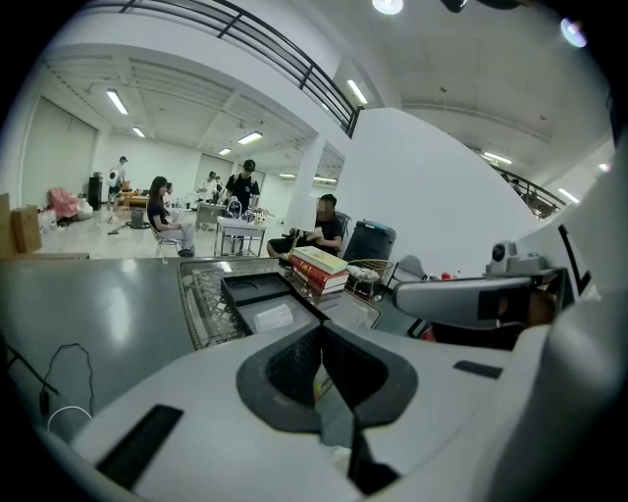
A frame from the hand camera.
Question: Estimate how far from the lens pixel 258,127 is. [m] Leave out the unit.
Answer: 2.67

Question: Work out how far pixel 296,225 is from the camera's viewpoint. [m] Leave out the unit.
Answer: 0.73

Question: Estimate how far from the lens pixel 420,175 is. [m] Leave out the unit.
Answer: 2.02

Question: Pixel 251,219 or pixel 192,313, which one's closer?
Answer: pixel 192,313

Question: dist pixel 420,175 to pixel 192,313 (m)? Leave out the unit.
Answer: 3.05

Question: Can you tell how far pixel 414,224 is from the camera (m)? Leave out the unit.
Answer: 2.13

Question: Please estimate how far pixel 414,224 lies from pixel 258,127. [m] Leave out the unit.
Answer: 3.77

